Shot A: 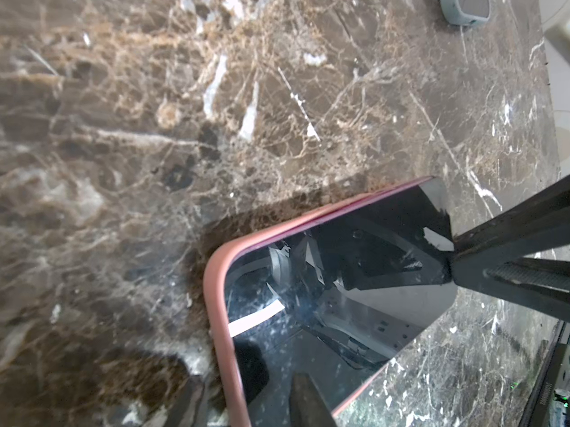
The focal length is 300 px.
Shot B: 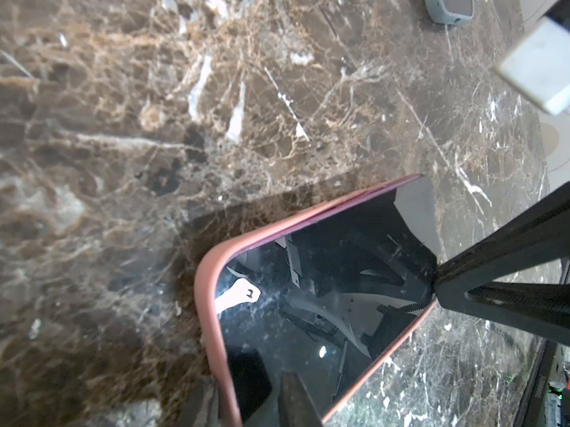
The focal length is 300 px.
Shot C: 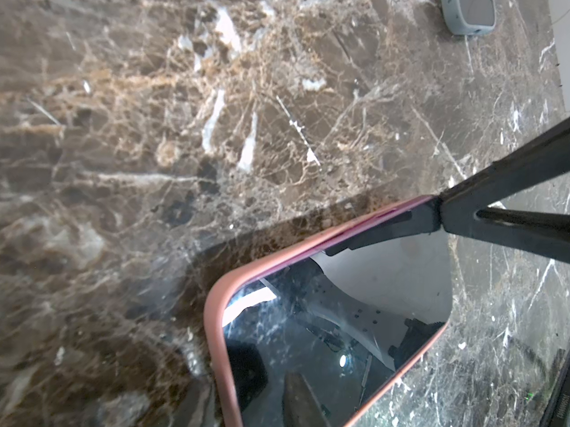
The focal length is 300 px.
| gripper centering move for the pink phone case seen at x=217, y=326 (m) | 0.01 left, 0.02 up |
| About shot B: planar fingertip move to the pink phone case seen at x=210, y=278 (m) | 0.01 left, 0.03 up |
